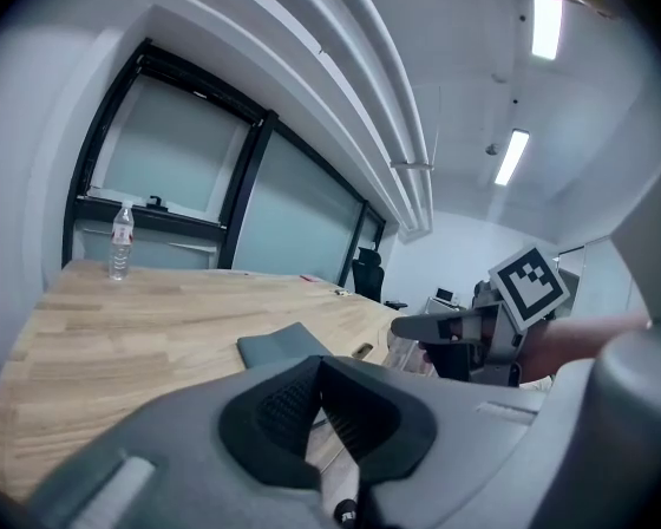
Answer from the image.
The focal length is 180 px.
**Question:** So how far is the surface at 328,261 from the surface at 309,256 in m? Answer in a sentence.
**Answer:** The real-world distance between the surface at 328,261 and the surface at 309,256 is approximately 0.38 metres.

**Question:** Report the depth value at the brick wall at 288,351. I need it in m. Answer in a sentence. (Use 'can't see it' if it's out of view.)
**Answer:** can't see it

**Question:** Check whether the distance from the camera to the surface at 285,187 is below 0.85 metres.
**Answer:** no

